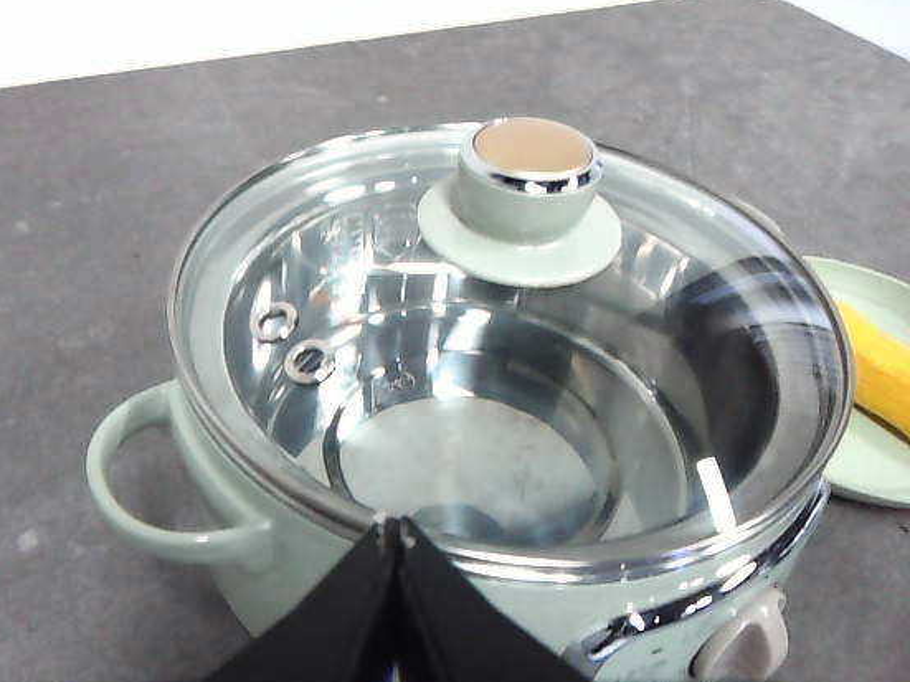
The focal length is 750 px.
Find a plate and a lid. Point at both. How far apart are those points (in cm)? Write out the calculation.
Plate: pixel (867, 471), depth ≈ 40.3 cm
Lid: pixel (615, 385), depth ≈ 36.4 cm
Gap across the image ≈ 15.3 cm
Depth gap = 40.3 - 36.4 = 3.9 cm
Straight-line distance = √(gap across the image² + depth gap²) = √(15.3² + 3.9²) = 15.8 cm
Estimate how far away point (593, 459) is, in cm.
38.3
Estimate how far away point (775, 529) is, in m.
0.22
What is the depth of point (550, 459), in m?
0.39
